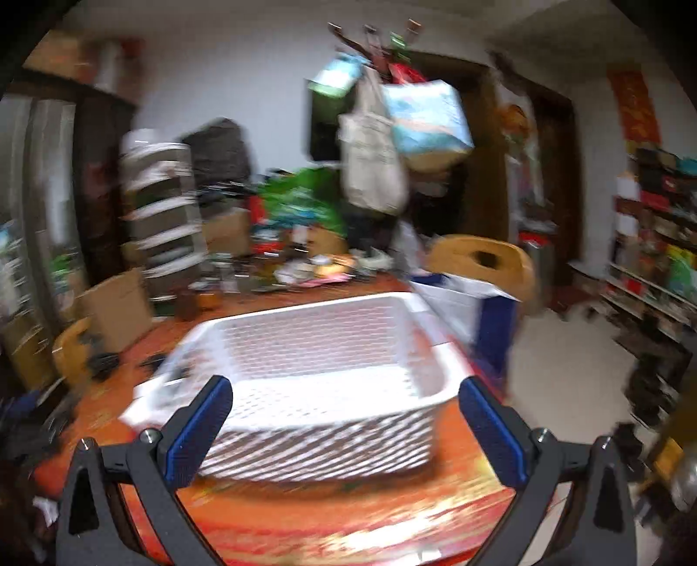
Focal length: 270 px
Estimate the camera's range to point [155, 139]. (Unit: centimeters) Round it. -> about 105 centimeters
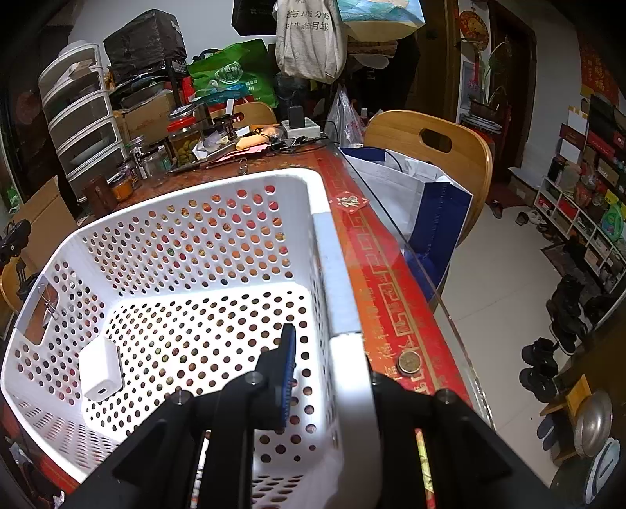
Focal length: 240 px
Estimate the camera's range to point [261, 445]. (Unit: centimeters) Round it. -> about 14 centimeters
